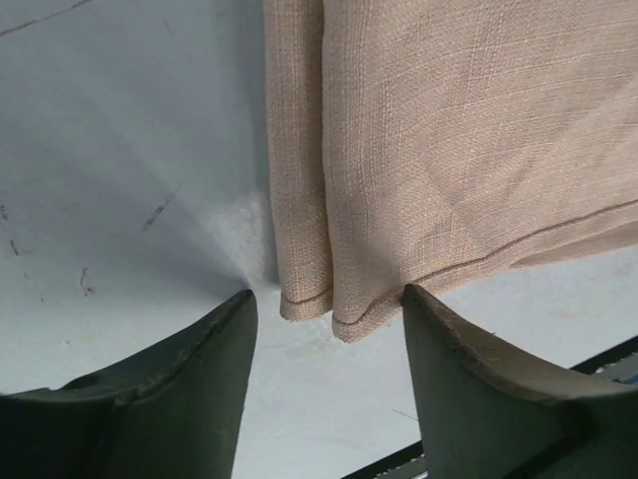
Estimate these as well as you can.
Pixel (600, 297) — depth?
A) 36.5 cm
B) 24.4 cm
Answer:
B)
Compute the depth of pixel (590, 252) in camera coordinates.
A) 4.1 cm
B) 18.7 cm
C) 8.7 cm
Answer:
B)
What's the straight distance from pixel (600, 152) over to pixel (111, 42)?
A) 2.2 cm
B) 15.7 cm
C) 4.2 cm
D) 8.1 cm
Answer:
B)
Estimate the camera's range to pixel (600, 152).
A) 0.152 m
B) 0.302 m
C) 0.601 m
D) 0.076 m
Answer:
A)
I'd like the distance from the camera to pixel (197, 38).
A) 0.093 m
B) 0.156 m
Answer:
A)
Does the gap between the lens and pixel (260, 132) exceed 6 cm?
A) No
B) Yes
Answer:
B)
